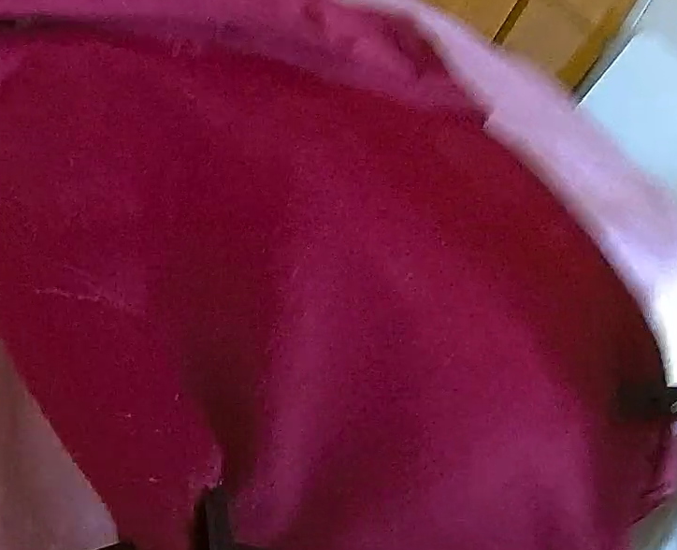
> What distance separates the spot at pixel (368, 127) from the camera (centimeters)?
30.5cm or so.
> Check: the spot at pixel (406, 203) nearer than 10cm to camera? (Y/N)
N.
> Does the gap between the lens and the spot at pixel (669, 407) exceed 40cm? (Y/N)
N.
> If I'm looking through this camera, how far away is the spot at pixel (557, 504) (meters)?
Somewhere near 0.191m.
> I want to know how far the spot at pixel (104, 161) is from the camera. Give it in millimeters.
186mm.
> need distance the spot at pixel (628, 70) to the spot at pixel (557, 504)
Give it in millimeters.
Just about 1166mm.
